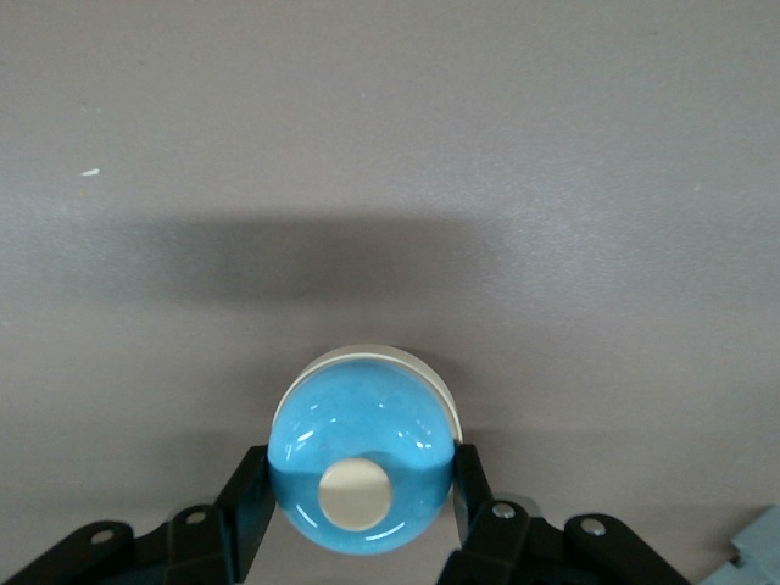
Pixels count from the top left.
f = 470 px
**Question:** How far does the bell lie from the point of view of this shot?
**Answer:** Approximately 12.2 cm.

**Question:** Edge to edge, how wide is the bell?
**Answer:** About 5.2 cm.

